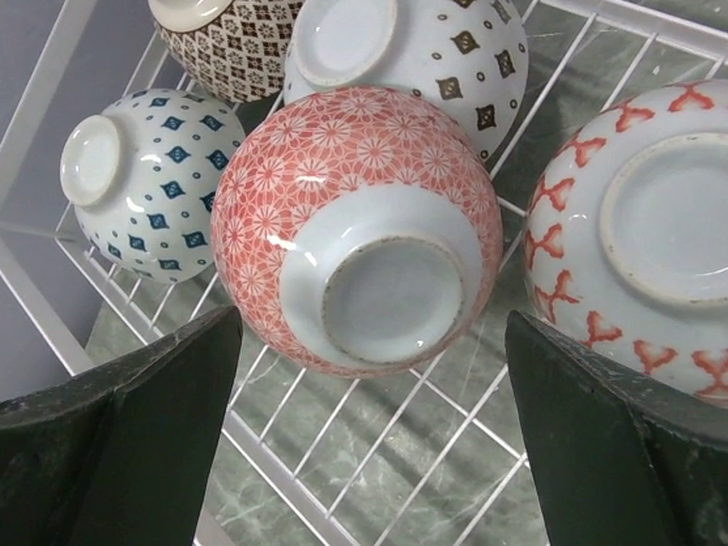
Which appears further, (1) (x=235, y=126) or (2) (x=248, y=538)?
(2) (x=248, y=538)

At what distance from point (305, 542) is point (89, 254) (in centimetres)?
23.3

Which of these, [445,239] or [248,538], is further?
[248,538]

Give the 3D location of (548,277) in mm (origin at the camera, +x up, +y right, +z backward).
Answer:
(-1, 61, -168)

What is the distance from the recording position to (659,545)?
0.201 ft

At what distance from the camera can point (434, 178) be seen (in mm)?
160

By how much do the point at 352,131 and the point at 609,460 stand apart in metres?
0.12

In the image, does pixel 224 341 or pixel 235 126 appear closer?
pixel 224 341

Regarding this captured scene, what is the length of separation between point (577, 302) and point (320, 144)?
0.09 m

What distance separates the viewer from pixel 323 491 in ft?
0.97

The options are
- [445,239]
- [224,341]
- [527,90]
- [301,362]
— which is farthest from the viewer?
[527,90]

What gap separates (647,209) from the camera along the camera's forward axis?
140 mm

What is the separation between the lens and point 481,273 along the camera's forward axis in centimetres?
17.3

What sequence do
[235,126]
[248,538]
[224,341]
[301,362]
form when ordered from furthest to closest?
[248,538]
[235,126]
[301,362]
[224,341]

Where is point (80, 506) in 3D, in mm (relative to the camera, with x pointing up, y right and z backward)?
(-33, -40, -74)

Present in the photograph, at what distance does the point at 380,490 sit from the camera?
11.01 inches

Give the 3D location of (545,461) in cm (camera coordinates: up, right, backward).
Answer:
(-3.8, 3.6, -10.2)

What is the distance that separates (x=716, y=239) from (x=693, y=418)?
0.08 m

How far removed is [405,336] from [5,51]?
0.32 metres

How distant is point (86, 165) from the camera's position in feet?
0.88

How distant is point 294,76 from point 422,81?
0.194 ft

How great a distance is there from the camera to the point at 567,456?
0.09 meters

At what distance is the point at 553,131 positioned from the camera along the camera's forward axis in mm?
251
